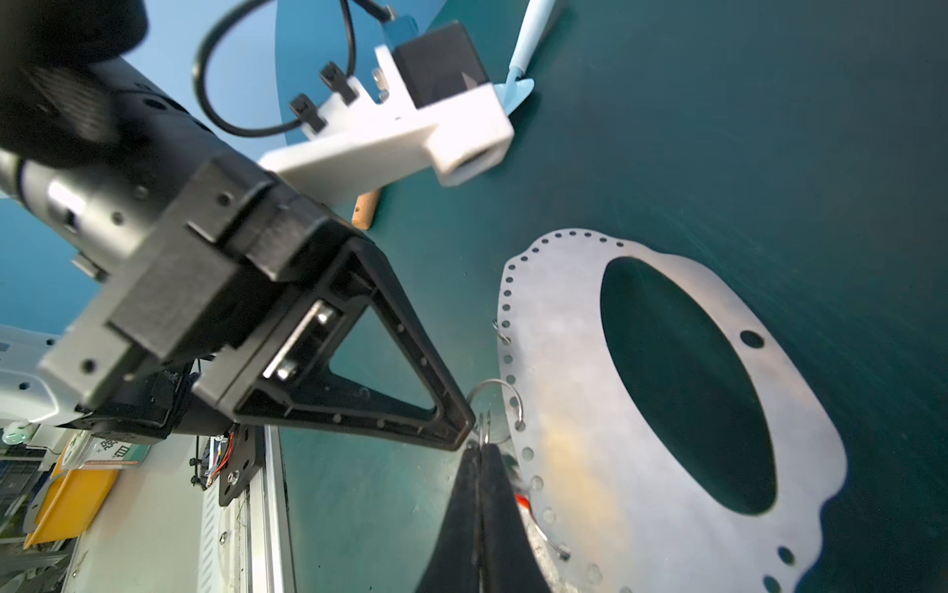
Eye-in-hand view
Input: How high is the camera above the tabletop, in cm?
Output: 19.3 centimetres
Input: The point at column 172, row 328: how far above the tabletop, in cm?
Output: 17.6 centimetres
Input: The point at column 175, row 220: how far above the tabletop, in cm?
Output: 18.4 centimetres
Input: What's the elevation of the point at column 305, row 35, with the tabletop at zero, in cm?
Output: 12.2 centimetres
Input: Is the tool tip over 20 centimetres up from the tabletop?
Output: Nope
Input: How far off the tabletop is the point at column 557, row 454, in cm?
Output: 6.5 centimetres
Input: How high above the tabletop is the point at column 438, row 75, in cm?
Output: 14.5 centimetres
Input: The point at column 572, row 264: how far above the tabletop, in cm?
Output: 3.4 centimetres
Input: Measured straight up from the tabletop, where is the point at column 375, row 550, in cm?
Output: 0.0 centimetres
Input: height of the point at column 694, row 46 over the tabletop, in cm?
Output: 0.0 centimetres
